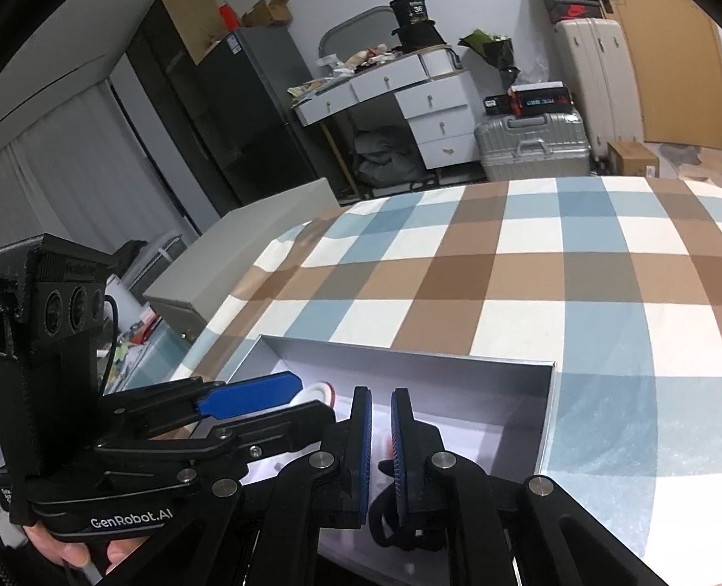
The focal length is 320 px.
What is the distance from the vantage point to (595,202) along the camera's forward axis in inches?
10.31

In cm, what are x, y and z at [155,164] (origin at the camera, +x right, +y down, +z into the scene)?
(-203.9, -130.2, 245.4)

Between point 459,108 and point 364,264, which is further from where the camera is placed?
point 459,108

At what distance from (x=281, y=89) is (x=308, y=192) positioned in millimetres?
1557

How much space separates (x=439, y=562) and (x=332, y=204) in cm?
58.8

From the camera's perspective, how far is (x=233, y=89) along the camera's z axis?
5.282 ft

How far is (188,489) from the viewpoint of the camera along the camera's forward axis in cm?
7.1

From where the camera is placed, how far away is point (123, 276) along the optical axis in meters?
1.519

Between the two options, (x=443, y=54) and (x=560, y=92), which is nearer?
(x=560, y=92)

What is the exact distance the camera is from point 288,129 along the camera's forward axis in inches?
66.77

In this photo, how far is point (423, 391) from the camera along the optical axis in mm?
157

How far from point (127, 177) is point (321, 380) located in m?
3.513

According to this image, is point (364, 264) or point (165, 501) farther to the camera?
point (364, 264)

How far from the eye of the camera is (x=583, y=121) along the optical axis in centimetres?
98.0

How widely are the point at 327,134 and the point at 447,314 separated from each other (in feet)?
6.096

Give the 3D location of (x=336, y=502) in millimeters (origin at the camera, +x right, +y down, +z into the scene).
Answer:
(-6, 48, 61)

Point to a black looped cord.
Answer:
(387, 528)

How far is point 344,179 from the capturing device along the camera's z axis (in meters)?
2.028
